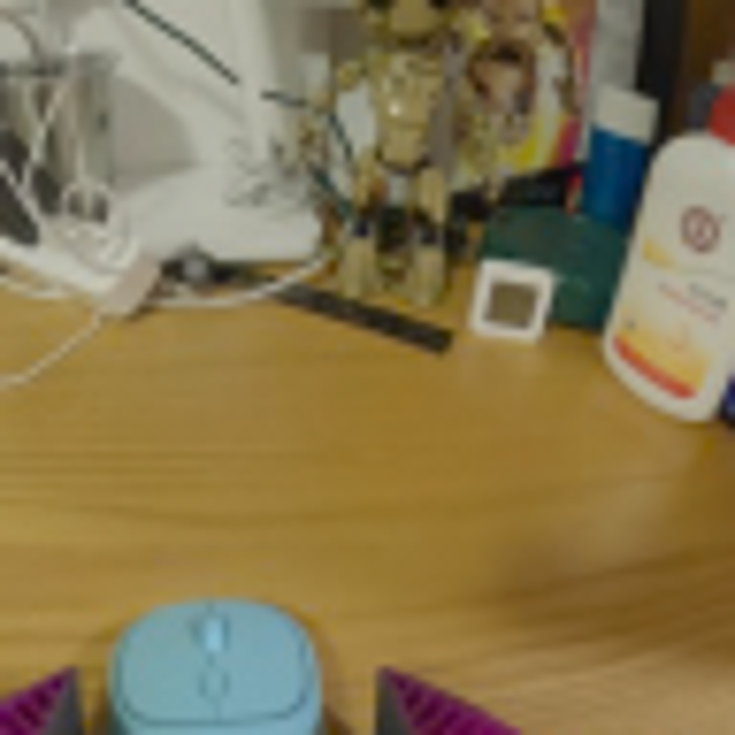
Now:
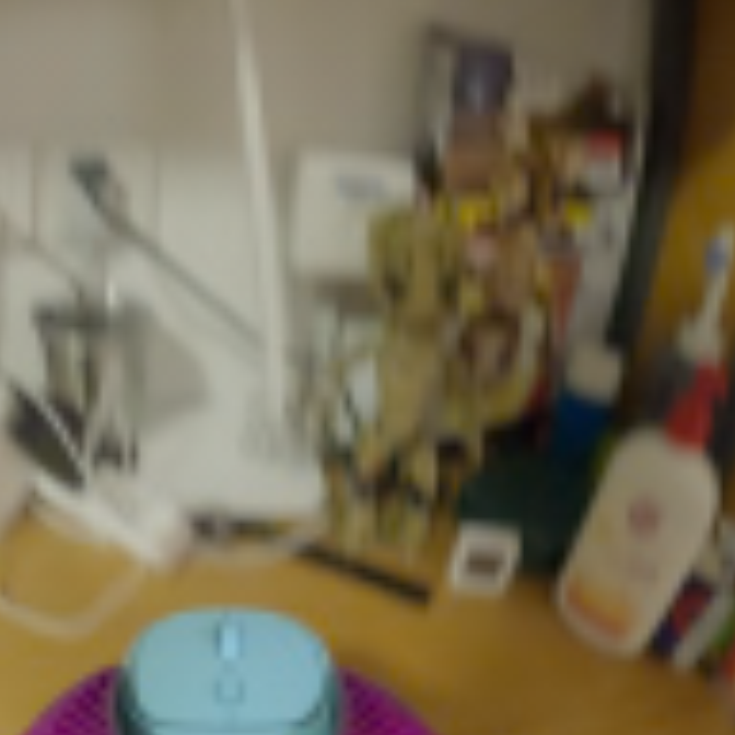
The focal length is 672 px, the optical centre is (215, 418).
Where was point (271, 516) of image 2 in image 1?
[257, 259]
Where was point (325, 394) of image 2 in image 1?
[315, 131]
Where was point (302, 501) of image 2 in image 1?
[293, 243]
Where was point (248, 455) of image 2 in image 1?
[230, 197]
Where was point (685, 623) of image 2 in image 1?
out of view
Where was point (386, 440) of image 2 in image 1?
[386, 168]
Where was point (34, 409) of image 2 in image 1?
out of view
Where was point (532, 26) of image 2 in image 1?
out of view
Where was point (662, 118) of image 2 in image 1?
out of view
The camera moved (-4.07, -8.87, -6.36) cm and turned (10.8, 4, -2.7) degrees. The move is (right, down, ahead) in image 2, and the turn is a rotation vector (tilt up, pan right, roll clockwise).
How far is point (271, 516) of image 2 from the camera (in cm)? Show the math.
Match in image 1: (257, 259)
Lens distortion: small
With the camera's turn undone = (257, 259) rotated by (-10.8, -4, 2.7) degrees = (214, 390)
Disparity in y = 390 - 516 = -126 px
Pixels from centre = 390 - 418 = -28 px
Depth = (focal length · move down - pixels from centre · move ahead) / disparity = (672 · (-8.87) - (-28) · (-6.36)) / (-126) = (-5960.64 - 178.08) / (-126) = -6138.72 / (-126) = 48.7 cm
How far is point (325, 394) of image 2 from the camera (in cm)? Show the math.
Match in image 1: (315, 131)
Lens distortion: too large to triangulate
Depth ≈ 51.0 cm
